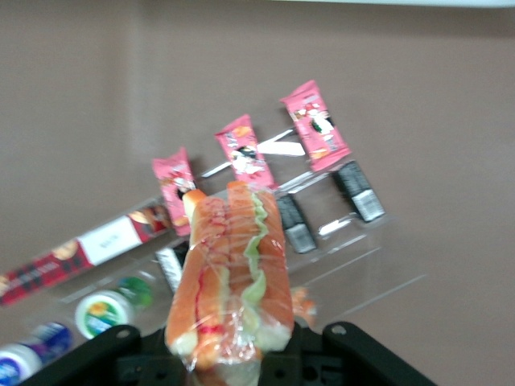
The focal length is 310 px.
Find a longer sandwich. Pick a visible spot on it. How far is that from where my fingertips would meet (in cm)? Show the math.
Where the fingertips would meet: pixel (241, 300), depth ≈ 15.5 cm
Longer sandwich: pixel (231, 315), depth ≈ 9.8 cm
Ahead = object depth − fingertip depth = 9.8 − 15.5 = -5.7 cm
Right of the fingertips ≈ 0.0 cm
Down from the fingertips ≈ -1.5 cm
Distance = √(ahead² + right² + down²) = √((-5.7)² + 0.0² + (-1.5)²) = 5.9 cm
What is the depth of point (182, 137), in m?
0.516
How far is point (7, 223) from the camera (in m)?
0.534
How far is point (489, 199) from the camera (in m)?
0.488
